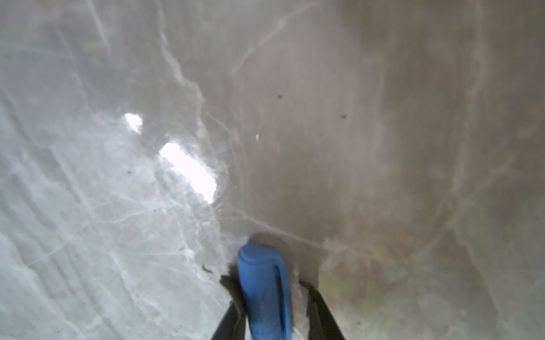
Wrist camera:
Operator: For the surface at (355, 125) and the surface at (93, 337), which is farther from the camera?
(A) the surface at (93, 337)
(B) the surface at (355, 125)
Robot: (A)
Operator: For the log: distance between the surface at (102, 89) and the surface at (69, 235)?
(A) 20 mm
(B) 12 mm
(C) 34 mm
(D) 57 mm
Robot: (D)
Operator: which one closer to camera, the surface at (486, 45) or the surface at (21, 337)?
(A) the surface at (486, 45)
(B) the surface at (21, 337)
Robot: (A)
